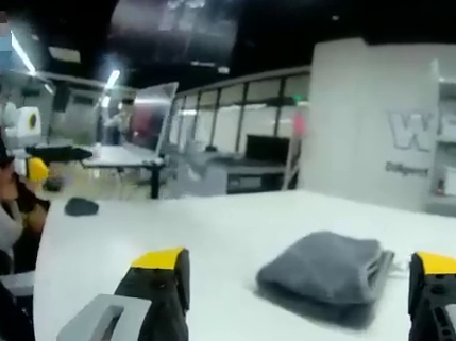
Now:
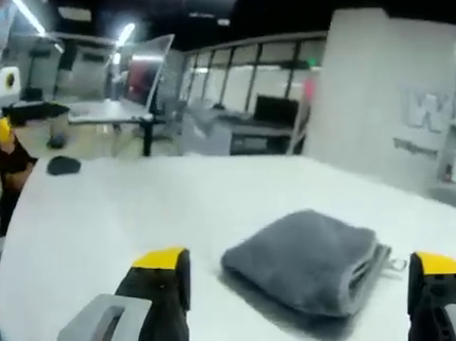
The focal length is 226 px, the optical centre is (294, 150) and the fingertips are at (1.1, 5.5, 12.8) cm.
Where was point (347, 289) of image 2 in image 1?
[366, 281]
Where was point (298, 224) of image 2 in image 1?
[316, 241]
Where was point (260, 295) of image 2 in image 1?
[293, 301]
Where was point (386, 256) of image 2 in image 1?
[391, 259]
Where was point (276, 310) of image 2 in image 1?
[308, 312]
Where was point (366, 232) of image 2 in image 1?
[371, 242]
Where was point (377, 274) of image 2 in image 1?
[385, 275]
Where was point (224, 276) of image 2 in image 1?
[260, 290]
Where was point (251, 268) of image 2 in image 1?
[285, 276]
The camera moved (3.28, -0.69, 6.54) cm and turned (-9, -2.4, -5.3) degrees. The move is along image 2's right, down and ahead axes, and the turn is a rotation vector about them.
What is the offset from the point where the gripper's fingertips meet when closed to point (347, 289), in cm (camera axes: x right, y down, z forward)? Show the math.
Same point in image 1: (366, 281)
Lens distortion: noticeable, but triangulation still works here
Without the rotation = (366, 281) rotated by (9, 2.4, 5.3) degrees = (361, 244)
Parallax in y = 244 - 289 = -45 px
Pixels from centre = 244 - 150 = 94 px
Depth = (focal length * move down - pixels from centre * move ahead) / parallax = (226 * (-0.69) - 94 * 6.54) / (-45) = (-155.94 - 614.76) / (-45) = -770.7 / (-45) = 17.1 cm
Right of the camera ~ 4.7 cm
Down from the camera ~ 12.5 cm
Offset = (right, down, depth) - fingertips = (4.7, 12.5, 17.1) - (1.1, 5.5, 12.8) = (3.6, 7.0, 4.3) cm
Is that point where the fingertips would close? no
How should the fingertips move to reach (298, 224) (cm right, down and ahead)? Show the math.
Same point in image 1: (316, 241)
Lens distortion: too large to triangulate
Depth ~ 30.0 cm
Right of the camera ~ 0.5 cm
Down from the camera ~ 10.3 cm
Offset = (right, down, depth) - fingertips = (0.5, 10.3, 30.0) - (1.1, 5.5, 12.8) = (-0.6, 4.8, 17.2) cm
Is that point where the fingertips would close? no
